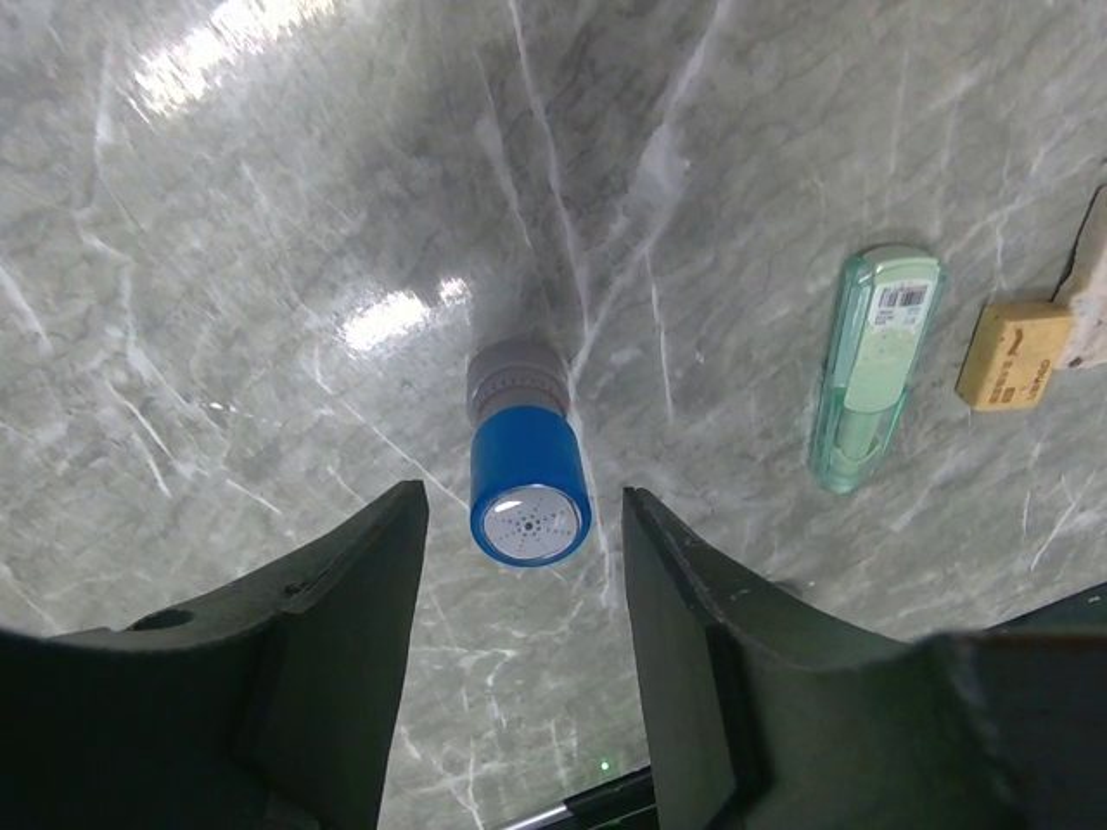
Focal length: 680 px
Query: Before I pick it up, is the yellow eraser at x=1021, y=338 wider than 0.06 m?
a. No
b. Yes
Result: a. No
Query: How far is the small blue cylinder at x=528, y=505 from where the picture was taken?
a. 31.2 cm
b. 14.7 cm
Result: b. 14.7 cm
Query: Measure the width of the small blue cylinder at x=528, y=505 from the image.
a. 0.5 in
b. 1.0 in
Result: b. 1.0 in
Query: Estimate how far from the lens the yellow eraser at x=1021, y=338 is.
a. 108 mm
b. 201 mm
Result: b. 201 mm
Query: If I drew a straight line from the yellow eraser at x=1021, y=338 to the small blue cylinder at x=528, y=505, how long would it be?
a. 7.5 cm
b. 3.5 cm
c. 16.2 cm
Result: c. 16.2 cm
